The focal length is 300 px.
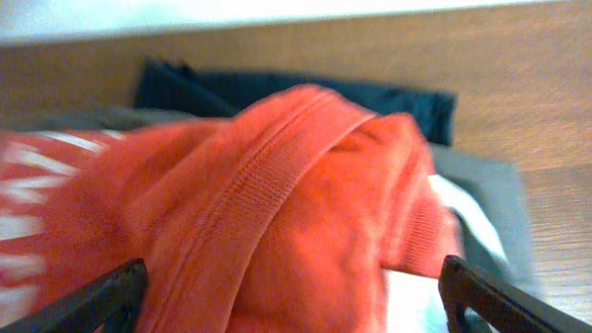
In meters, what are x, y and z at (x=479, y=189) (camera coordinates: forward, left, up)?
(0.179, -0.109, -0.013)

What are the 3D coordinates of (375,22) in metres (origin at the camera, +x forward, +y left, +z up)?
(0.258, -0.067, 0.124)

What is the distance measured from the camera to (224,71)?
24.7 centimetres

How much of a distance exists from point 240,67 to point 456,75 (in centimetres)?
18.1

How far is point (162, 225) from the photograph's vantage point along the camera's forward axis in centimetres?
9.8

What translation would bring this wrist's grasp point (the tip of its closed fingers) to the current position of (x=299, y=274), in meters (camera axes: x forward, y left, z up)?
(0.003, -0.002, -0.001)

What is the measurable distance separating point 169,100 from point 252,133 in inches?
6.26

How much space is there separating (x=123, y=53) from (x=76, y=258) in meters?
0.20

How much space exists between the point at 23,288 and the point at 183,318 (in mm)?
62

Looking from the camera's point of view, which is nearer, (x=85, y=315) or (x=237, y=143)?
(x=85, y=315)

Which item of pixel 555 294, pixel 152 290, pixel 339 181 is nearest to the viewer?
pixel 152 290

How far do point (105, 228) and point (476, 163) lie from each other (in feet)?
0.68

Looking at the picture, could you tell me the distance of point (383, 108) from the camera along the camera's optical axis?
23.1 centimetres

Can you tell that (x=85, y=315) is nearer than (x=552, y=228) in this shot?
Yes

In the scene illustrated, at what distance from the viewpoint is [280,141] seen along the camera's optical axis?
10.1cm

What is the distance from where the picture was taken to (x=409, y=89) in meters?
0.24

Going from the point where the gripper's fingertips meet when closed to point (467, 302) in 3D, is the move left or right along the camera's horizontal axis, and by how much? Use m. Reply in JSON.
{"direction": "right", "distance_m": 0.048}

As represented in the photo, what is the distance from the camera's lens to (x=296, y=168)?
0.320ft

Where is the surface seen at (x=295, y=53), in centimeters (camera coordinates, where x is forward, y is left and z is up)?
(25.1, 0.1, 9.5)

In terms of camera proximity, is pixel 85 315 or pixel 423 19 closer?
pixel 85 315

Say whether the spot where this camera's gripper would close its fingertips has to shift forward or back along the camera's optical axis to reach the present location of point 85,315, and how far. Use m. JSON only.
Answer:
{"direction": "back", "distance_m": 0.027}

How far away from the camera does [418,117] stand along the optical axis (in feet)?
0.73

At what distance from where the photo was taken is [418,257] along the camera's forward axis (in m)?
0.12

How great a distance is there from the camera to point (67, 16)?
0.23 meters

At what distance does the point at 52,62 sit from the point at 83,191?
0.678 ft

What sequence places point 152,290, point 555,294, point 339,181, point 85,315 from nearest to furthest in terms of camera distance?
point 85,315 → point 152,290 → point 339,181 → point 555,294

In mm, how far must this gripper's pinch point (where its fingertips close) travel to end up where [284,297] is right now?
9
